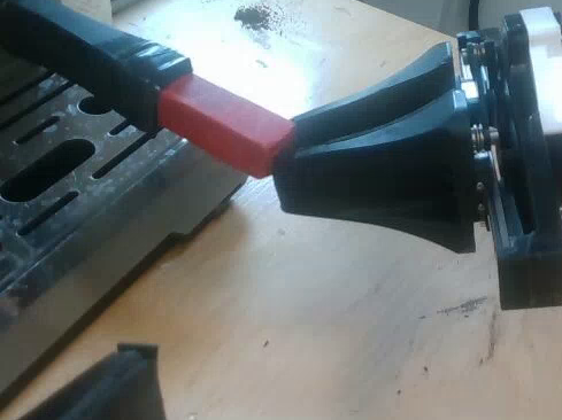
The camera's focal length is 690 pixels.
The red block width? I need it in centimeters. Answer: 2.4
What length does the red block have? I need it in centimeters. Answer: 4.9
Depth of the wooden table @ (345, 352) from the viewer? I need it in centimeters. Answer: 37.1
